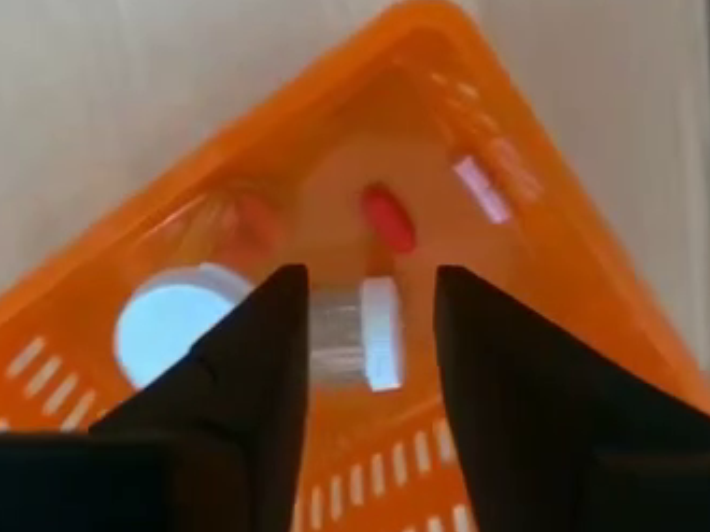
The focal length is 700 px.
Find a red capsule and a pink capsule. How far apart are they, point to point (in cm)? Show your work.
Red capsule: at (386, 220), depth ≈ 17.2 cm
Pink capsule: at (483, 184), depth ≈ 17.1 cm
Gap in the image plane ≈ 2.5 cm
Depth gap = 17.2 - 17.1 = 0.1 cm
Straight-line distance = √(gap in the image plane² + depth gap²) = √(2.5² + 0.1²) = 2.5 cm
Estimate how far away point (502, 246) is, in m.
0.17
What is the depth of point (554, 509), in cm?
6.7
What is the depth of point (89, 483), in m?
0.04
